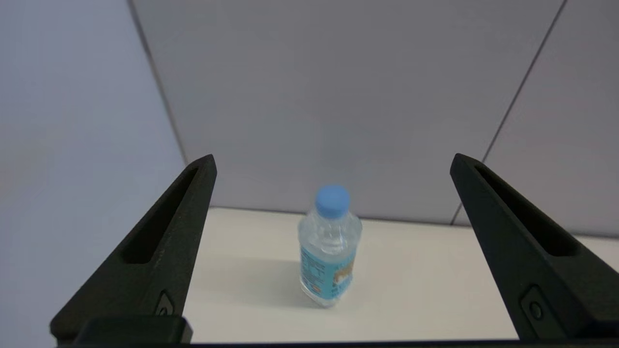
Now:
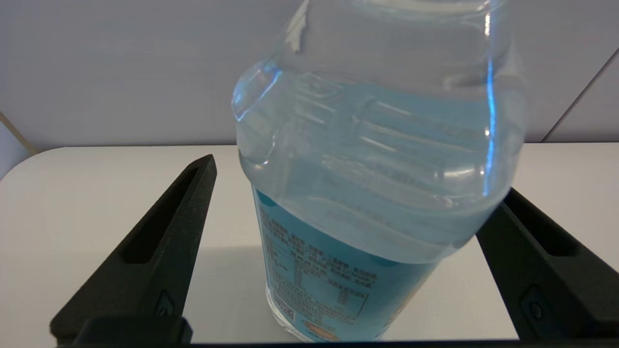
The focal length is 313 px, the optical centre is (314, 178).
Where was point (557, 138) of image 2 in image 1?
[461, 224]
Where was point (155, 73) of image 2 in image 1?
[265, 185]
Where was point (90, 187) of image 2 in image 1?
[231, 228]
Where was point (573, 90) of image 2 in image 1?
[457, 203]
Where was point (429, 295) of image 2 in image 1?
[367, 290]
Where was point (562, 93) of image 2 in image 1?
[452, 204]
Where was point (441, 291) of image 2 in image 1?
[372, 289]
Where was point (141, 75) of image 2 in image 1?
[259, 185]
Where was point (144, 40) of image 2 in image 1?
[263, 175]
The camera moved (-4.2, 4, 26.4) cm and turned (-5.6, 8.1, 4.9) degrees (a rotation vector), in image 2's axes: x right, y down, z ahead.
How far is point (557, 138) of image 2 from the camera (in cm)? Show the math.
Match in image 1: (461, 224)
Lens distortion: small
Without the rotation = (461, 224) rotated by (5.6, -8.1, -4.9) degrees = (411, 181)
Disparity in x = 411 − 557 = -146 px
Pixels from centre = 411 − 314 = 97 px
Depth = (focal length × move right − pixels from centre × move ahead) ÷ disparity = (313 × (-4.2) − 97 × 26.4) ÷ (-146) = (-1314.6 − 2560.8) ÷ (-146) = -3875.4 ÷ (-146) = 26.5 cm
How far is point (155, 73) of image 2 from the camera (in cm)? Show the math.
Match in image 1: (265, 185)
Lens distortion: small
Without the rotation = (265, 185) rotated by (5.6, -8.1, -4.9) degrees = (218, 160)
Disparity in y = 160 − 73 = 87 px
Pixels from centre = 160 − 178 = -18 px
Depth = (focal length × move down − pixels from centre × move ahead) ÷ disparity = (313 × 4 − (-18) × 26.4) ÷ 87 = (1252 − (-475.2)) ÷ 87 = 1727.2 ÷ 87 = 19.9 cm
